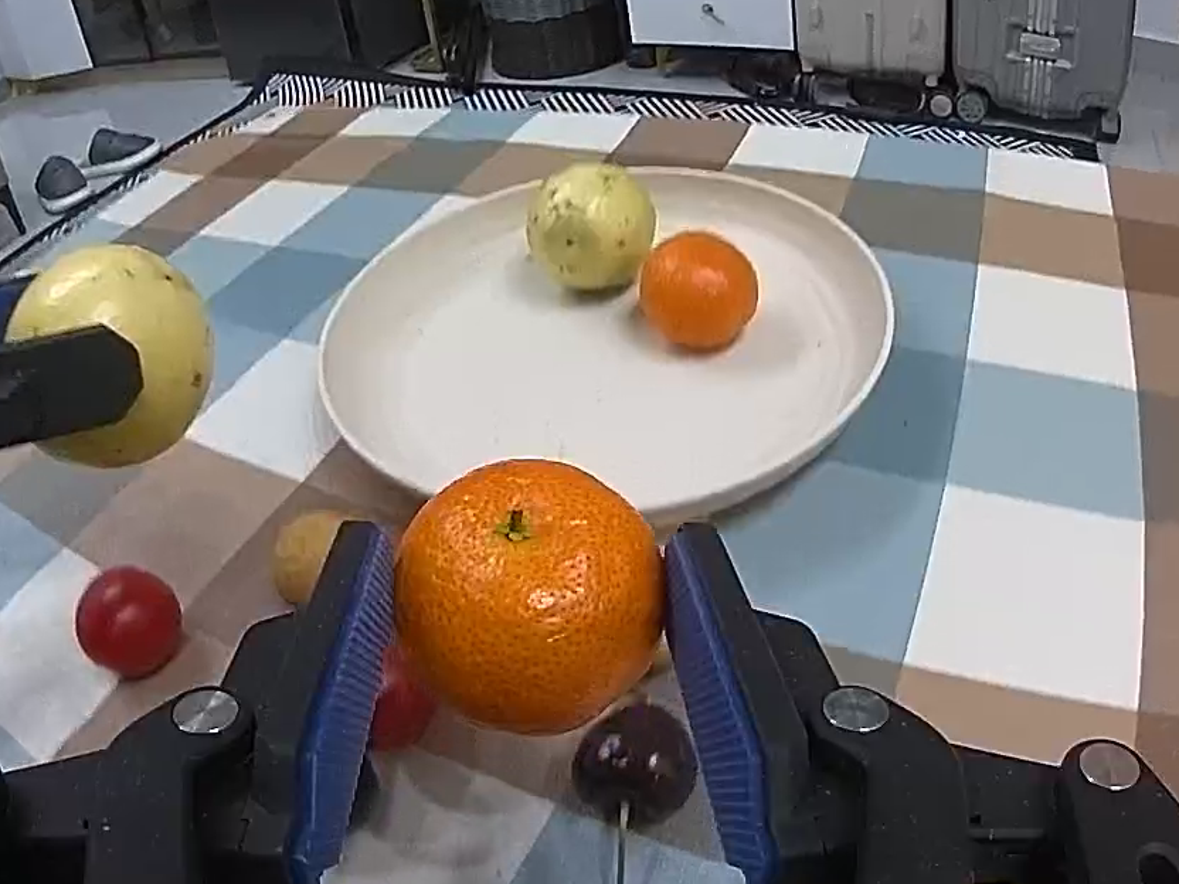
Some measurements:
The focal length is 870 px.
With fake shallow focus locked on the nearest part of the scene, which of the green-yellow fruit at pixel (591, 228) or the red tomato at pixel (126, 618) would look crisper? The red tomato
From the viewpoint of someone looking back toward the camera, is the green-yellow fruit at pixel (591, 228) right of the red tomato at pixel (126, 618)? No
After the green-yellow fruit at pixel (591, 228) and the red tomato at pixel (126, 618) trade places, the green-yellow fruit at pixel (591, 228) ends up on which side of where it started in the image, right or left? Left
